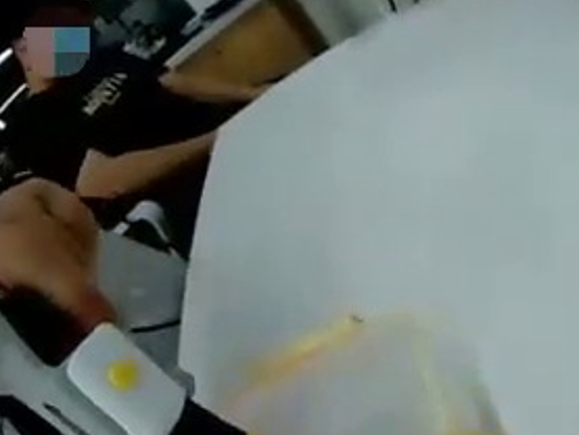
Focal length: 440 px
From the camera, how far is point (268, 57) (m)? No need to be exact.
2.05m

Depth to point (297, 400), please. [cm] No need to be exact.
26cm

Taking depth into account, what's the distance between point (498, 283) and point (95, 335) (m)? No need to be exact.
0.20m

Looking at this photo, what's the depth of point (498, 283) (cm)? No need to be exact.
21cm

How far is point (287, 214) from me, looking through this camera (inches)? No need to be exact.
15in

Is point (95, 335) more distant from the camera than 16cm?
no

